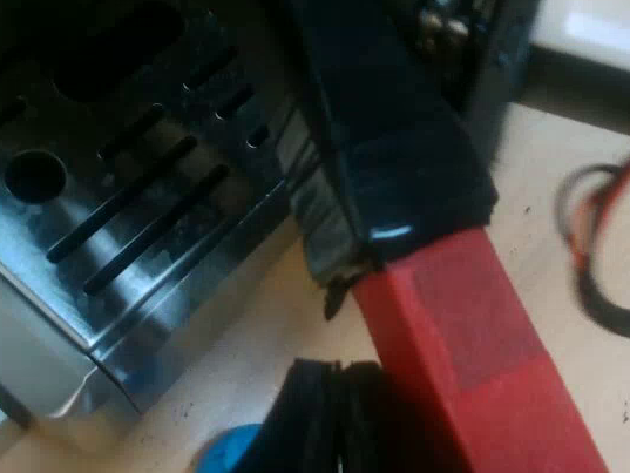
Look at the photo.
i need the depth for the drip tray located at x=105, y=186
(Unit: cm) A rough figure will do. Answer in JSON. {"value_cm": 24}
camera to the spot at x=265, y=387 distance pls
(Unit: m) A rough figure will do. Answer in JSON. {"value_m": 0.29}
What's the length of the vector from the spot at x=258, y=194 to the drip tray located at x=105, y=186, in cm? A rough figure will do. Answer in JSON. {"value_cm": 5}
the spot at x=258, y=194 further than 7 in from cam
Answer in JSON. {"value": true}
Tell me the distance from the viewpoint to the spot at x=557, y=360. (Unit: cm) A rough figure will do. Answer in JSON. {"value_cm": 33}
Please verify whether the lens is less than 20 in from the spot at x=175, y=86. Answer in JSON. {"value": true}
